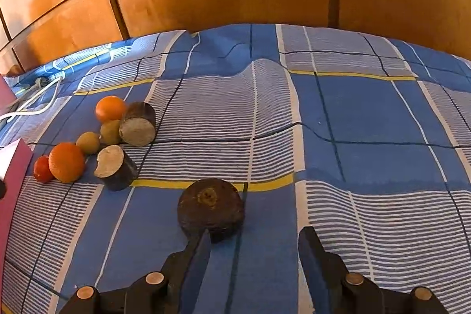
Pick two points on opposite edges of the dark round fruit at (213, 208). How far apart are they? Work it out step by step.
Actual span ≈ 4.2 cm
Opposite edges: (177, 205), (244, 212)
Span in pixels = sqrt((244 - 177)^2 + (212 - 205)^2) = 67 px
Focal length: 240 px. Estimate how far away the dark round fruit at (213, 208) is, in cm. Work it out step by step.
Depth = focal length * actual span / span in pixels = 240 * 4.2 / 67 = 15.0 cm
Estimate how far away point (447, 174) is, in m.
0.16
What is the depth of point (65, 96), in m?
0.30
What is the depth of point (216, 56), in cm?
29.1
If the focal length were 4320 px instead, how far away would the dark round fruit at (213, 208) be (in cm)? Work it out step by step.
Depth = focal length * actual span / span in pixels = 4320 * 4.2 / 67 = 270.8 cm
